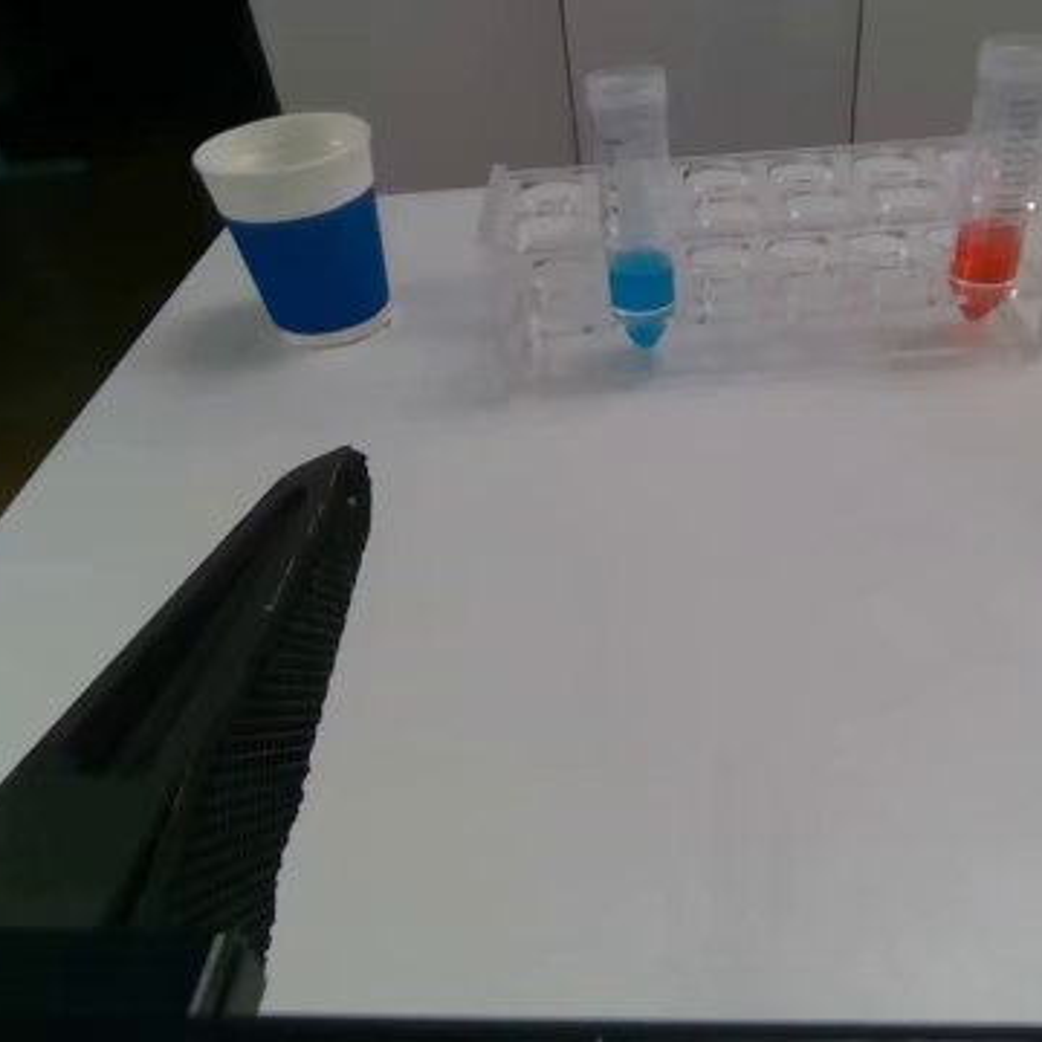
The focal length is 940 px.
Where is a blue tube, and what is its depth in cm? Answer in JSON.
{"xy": [635, 215], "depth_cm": 38.3}
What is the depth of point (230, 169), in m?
0.420
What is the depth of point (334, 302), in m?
0.444
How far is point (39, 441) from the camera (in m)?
1.785
